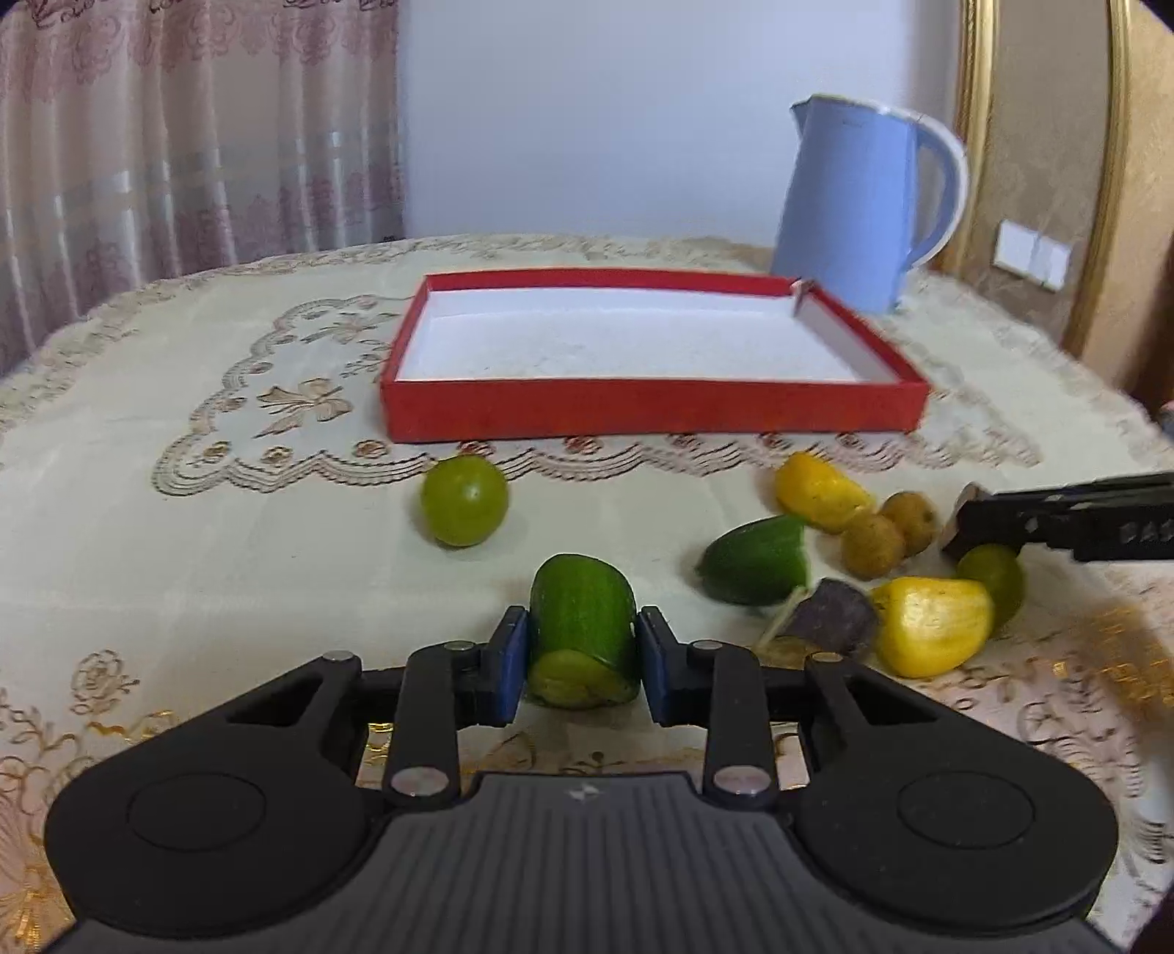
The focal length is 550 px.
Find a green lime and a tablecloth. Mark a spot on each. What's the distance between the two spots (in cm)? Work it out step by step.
Green lime: at (462, 500), depth ≈ 19.8 cm
Tablecloth: at (183, 558), depth ≈ 18.9 cm
Gap across the image ≈ 13.0 cm
Depth gap = 19.8 − 18.9 = 0.9 cm
Straight-line distance = √(gap across the image² + depth gap²) = √(13.0² + 0.9²) = 13.0 cm
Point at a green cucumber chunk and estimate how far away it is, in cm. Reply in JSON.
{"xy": [582, 631], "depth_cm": 13.4}
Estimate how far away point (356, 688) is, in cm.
8.8
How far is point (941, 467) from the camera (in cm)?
27.7
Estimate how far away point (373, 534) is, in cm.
21.2
